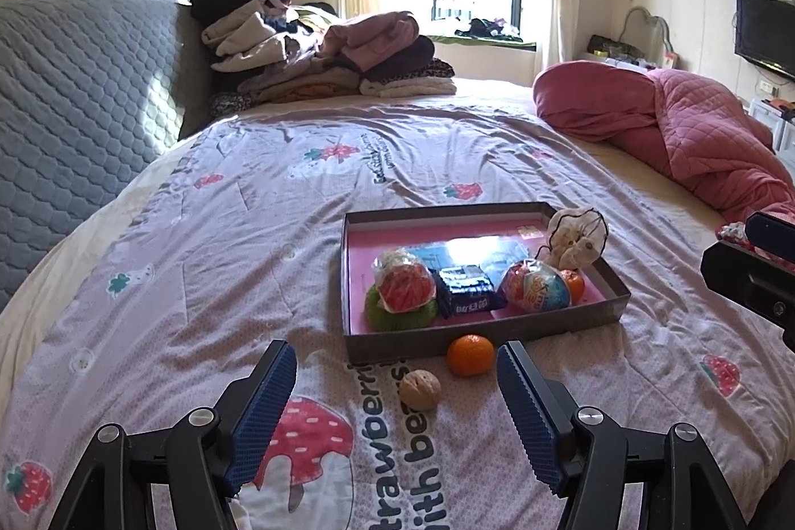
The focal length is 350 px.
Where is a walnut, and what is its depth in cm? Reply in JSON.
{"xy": [419, 389], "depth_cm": 25.4}
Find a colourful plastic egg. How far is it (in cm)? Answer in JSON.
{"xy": [536, 284], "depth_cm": 31.6}
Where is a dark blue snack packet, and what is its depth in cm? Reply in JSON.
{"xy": [471, 292], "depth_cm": 33.0}
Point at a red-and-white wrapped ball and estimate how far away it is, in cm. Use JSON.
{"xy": [405, 284], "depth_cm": 31.1}
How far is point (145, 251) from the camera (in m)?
0.42
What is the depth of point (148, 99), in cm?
76.0
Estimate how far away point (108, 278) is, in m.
0.36
